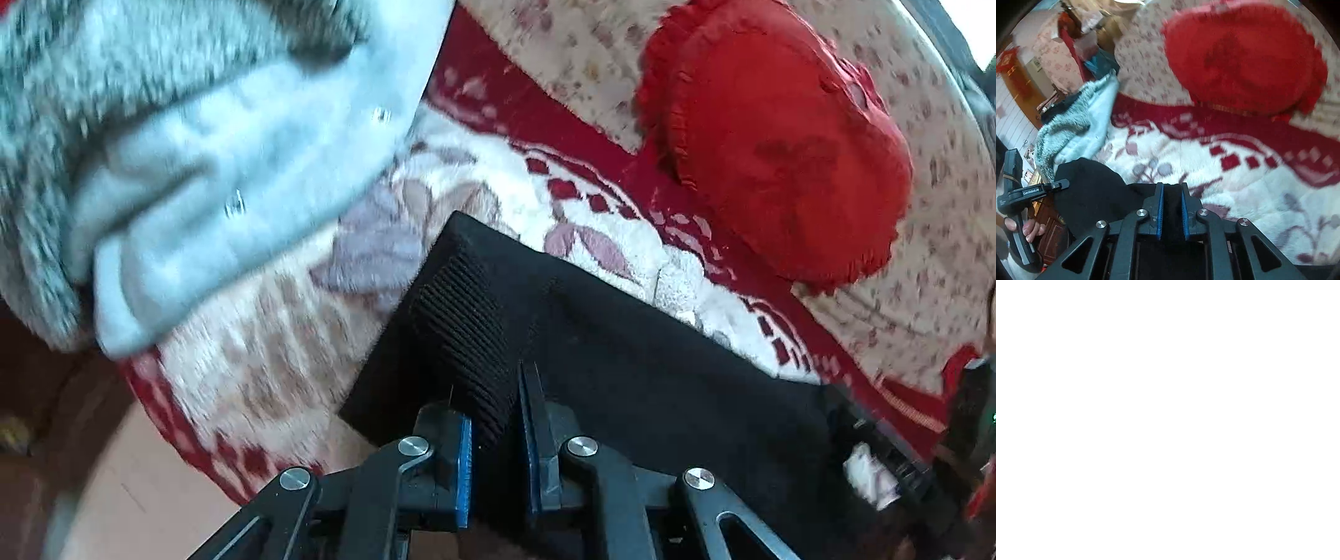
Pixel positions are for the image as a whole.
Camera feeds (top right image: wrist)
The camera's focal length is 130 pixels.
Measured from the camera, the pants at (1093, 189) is 17cm away.
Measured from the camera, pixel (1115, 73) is 51cm away.
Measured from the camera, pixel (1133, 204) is 15cm away.
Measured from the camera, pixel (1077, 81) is 100cm away.
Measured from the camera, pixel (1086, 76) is 72cm away.
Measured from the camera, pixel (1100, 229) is 6cm away.
